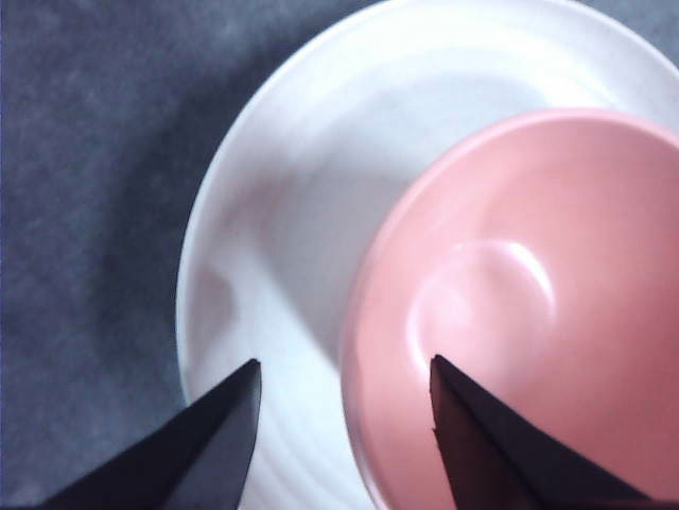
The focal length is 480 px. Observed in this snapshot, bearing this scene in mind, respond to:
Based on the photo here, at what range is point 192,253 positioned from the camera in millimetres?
129

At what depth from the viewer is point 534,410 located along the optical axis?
0.164 metres

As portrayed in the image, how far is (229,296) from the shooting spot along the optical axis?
0.454 feet

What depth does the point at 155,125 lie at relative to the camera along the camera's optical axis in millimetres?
149

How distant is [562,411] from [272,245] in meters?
0.110

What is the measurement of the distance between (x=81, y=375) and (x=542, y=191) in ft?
0.484

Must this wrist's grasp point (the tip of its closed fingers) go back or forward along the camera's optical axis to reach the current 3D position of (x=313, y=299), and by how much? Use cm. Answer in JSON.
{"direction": "forward", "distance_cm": 3.4}

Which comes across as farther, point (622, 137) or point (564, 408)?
point (564, 408)

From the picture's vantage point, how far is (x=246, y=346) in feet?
0.465

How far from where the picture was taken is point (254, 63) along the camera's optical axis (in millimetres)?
157

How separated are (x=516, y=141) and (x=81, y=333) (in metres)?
0.132

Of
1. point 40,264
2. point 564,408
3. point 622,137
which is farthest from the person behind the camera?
point 564,408

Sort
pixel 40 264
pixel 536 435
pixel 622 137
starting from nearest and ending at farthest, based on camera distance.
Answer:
pixel 536 435
pixel 622 137
pixel 40 264

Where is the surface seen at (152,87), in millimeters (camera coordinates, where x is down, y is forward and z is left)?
(-52, 149, 60)

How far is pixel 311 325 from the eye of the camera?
0.513 ft

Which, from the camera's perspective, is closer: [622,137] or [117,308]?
[622,137]

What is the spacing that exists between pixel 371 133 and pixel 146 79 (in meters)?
0.072

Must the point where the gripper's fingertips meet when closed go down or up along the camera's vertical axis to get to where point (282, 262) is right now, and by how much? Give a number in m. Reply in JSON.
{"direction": "up", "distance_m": 0.027}

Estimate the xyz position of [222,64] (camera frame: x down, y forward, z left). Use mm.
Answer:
(-61, 154, 40)

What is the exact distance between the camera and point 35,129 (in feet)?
0.462

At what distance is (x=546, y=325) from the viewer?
0.567ft

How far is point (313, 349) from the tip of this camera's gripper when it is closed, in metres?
0.035

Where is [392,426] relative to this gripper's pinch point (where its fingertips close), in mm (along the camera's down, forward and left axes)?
(17, 9, -11)

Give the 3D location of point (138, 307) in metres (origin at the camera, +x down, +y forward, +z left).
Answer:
(0.016, 0.147, 0.063)

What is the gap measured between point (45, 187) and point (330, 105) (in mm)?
87

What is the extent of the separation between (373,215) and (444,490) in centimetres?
8.6
